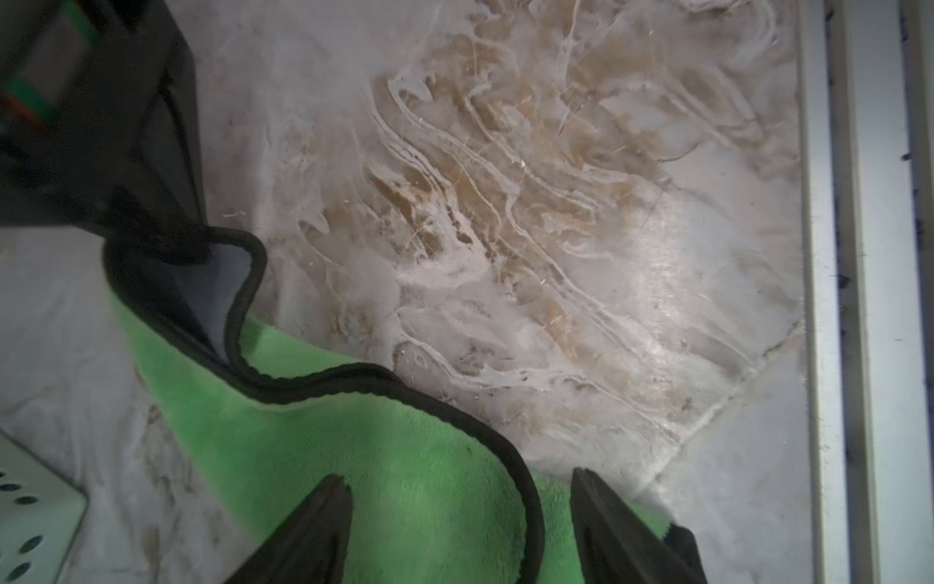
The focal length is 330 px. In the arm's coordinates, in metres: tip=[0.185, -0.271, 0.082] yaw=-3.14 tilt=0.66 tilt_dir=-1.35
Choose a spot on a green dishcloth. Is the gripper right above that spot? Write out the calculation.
Green dishcloth: at (439, 520)
Going straight down, the gripper lands at: (484, 438)
Error right in the picture ~ -0.021 m
Error up in the picture ~ -0.034 m
Picture right, in the arm's axes = (cos(yaw), sin(yaw)) = (cos(-3.14), sin(-3.14)) = (-1.000, -0.002)
Picture up, in the arm's axes = (-sin(yaw), cos(yaw)) = (0.002, -1.000)
Move = error right * picture right + error up * picture up = -0.021 * (-1.000, -0.002) + (-0.034) * (0.002, -1.000) = (0.021, 0.034) m
Target = tip + move = (0.185, -0.271) + (0.021, 0.034) = (0.206, -0.237) m
Length of the move = sqrt(0.021**2 + 0.034**2) = 0.040 m
Lined up (within 0.02 m)? 0.040 >= 0.02, so no
